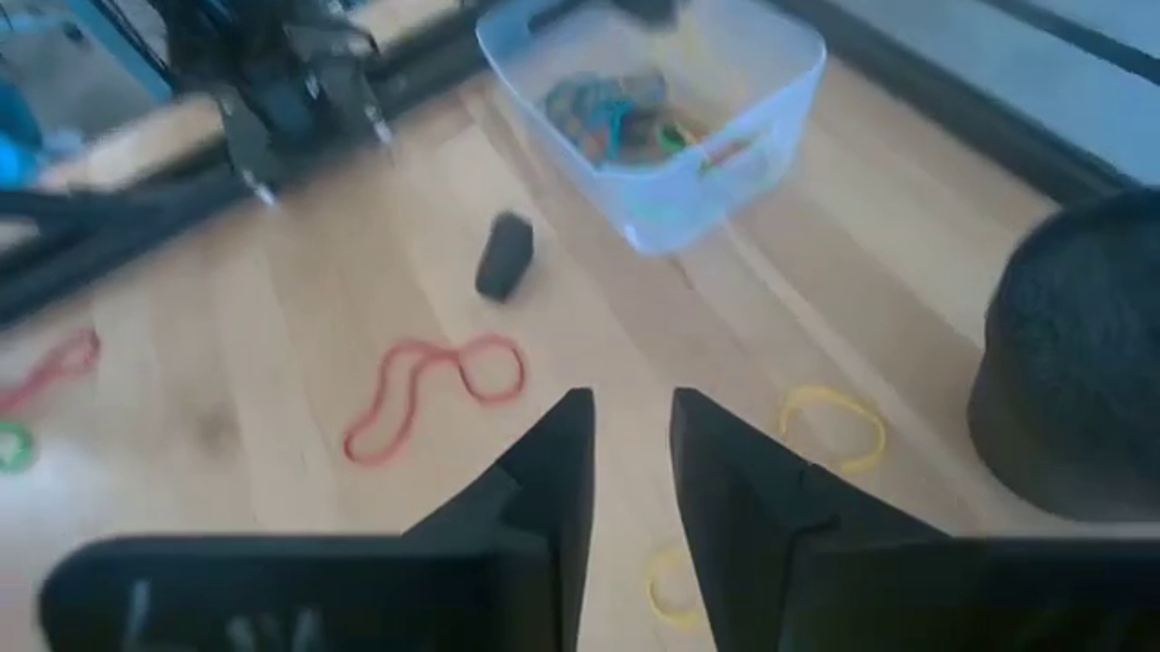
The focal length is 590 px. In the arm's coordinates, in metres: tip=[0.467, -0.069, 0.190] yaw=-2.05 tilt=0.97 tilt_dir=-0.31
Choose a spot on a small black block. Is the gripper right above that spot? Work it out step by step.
Small black block: pixel (504, 261)
Going straight down, the gripper lands at: (701, 598)
Offset right in the image ≈ -0.098 m
Offset up in the image ≈ 0.193 m
Image right, in the arm's axes = (cos(yaw), sin(yaw)) = (cos(-2.05), sin(-2.05)) = (-0.461, -0.887)
Image up, in the arm's axes = (-sin(yaw), cos(yaw)) = (0.887, -0.461)
Move = offset right · image right + offset up · image up = -0.098 · (-0.461, -0.887) + 0.193 · (0.887, -0.461) = (0.216, -0.002) m
Goal = tip + move = (0.467, -0.069) + (0.216, -0.002) = (0.683, -0.071) m
Distance to move = √(0.216² + (-0.002)²) = 0.216 m
Lined up (within 0.02 m)? 0.216 ≥ 0.02, so no
